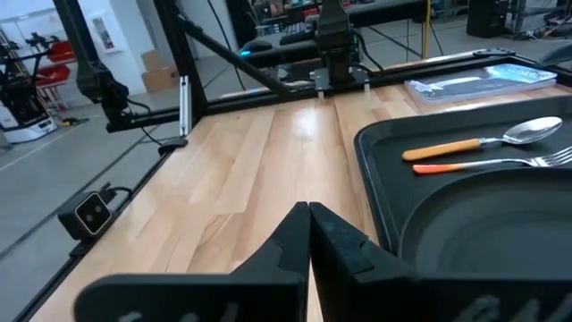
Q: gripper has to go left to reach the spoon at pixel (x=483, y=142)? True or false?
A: False.
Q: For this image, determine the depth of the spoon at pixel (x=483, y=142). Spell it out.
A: Fifteen inches.
